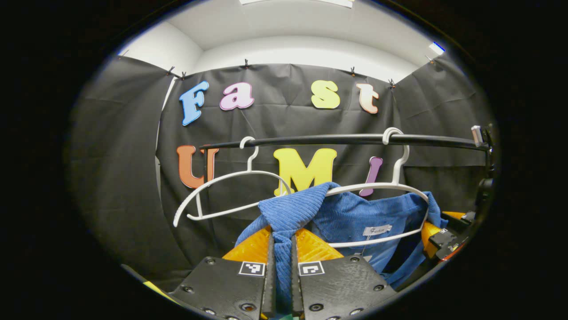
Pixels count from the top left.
> Give the depth of the surface at [200, 245] relative to the camera. Measure in cm.
68.4
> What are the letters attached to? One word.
curtain
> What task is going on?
hanging a garment on a hanger
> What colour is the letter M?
yellow
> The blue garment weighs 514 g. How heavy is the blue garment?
514 g
